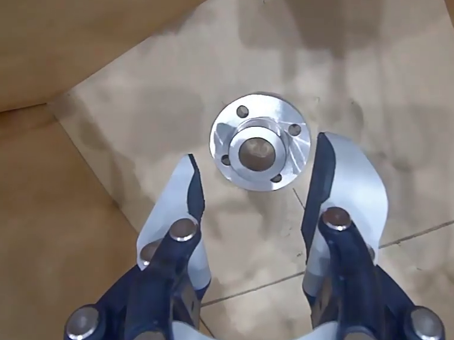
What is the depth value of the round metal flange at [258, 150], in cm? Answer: approx. 16.0 centimetres
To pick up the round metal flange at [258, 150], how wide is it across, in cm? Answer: approx. 5.7 centimetres
